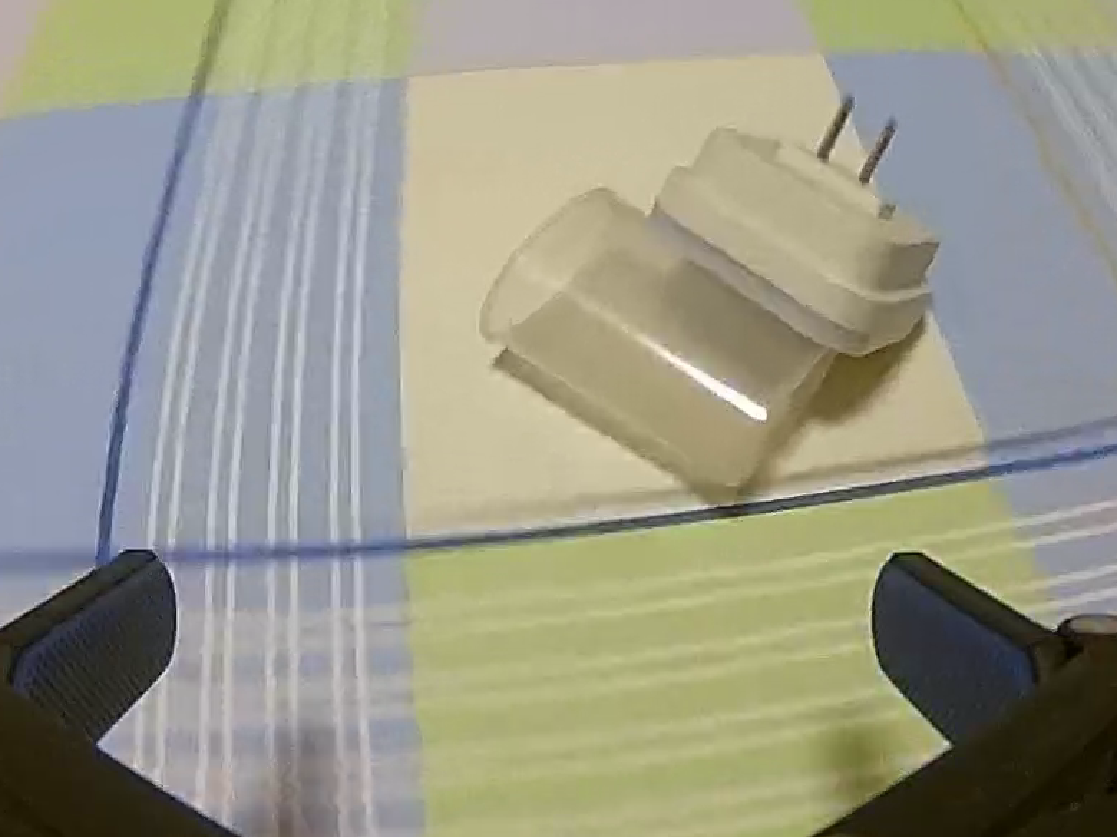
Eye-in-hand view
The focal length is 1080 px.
Keeping the camera still, which direction would the white plug adapter located at x=772, y=217 have to move to be centred left-to-right in the image? Answer left or right. -> Left
Compared with 7.7 cm, is the white plug adapter located at x=772, y=217 wider? -> No
